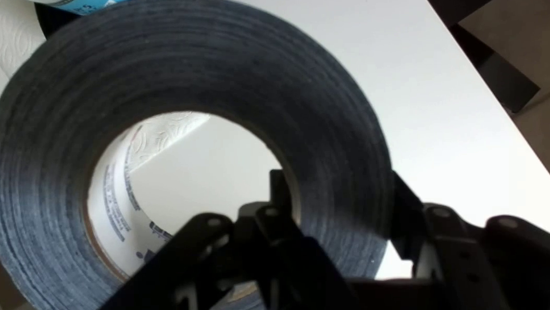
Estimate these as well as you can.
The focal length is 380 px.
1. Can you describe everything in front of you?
A large roll of dark grey tape is close to my camera, with a pale inner core that has blue printing on it. Black gripper parts reach in from the bottom, and behind the roll is a smooth white surface. White textured paper and a bit of something blue show at the upper left, and a brownish area lies beyond the surface's edge at the right.
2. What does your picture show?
It shows a big roll of dark grey tape seen up close at my black gripper, over a white surface.
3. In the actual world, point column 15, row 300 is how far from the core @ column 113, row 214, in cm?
43
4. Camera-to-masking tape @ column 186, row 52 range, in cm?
12
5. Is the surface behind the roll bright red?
No, it's white.
